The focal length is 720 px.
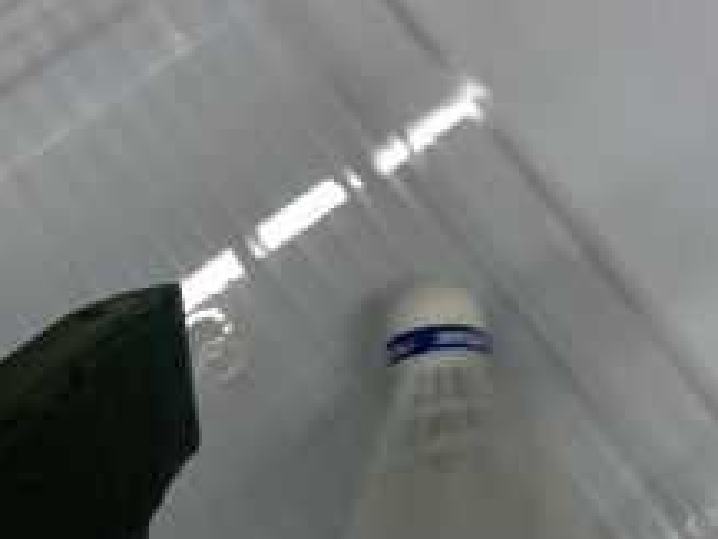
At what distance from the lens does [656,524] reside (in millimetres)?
179

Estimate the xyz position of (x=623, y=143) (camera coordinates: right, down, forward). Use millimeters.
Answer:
(77, -37, 200)

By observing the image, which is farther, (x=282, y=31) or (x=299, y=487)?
(x=282, y=31)

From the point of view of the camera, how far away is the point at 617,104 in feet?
0.666

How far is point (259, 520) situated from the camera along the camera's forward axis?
19.4 centimetres

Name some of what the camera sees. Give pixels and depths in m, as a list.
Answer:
- tray (28, 140): 0.223 m
- white shuttlecock (441, 471): 0.189 m

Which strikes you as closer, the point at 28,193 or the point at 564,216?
the point at 564,216

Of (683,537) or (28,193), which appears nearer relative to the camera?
(683,537)

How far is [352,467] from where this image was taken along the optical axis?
0.634 ft

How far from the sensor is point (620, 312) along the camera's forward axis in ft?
0.627

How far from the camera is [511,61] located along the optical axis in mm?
209

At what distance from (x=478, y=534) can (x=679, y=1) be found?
0.547ft

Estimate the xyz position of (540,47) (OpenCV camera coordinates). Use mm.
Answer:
(54, -66, 209)

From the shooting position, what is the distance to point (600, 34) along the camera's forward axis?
0.208 metres

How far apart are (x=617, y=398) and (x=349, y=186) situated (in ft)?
0.313

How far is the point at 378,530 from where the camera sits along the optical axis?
18.9 cm

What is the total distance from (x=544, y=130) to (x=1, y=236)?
155 millimetres

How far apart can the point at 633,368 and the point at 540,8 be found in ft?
0.362
